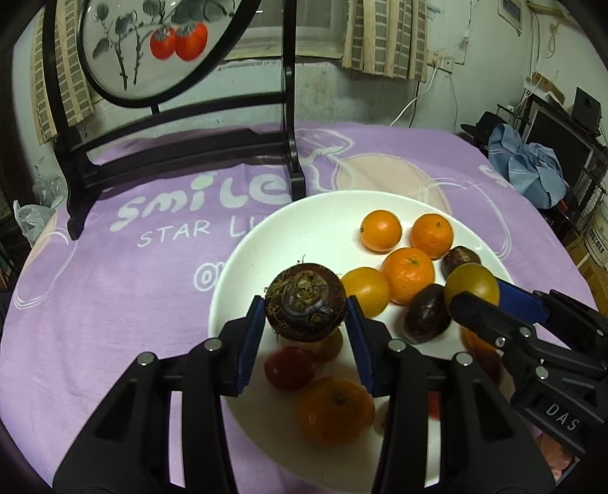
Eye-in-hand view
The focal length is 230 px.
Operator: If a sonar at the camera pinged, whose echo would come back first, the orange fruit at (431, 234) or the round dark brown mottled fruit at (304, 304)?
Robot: The round dark brown mottled fruit
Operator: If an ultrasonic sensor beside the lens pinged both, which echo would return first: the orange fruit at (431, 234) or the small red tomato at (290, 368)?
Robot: The small red tomato
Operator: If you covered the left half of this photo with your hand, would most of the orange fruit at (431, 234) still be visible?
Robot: Yes
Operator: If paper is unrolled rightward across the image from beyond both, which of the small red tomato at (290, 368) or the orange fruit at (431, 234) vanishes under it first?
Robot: The small red tomato
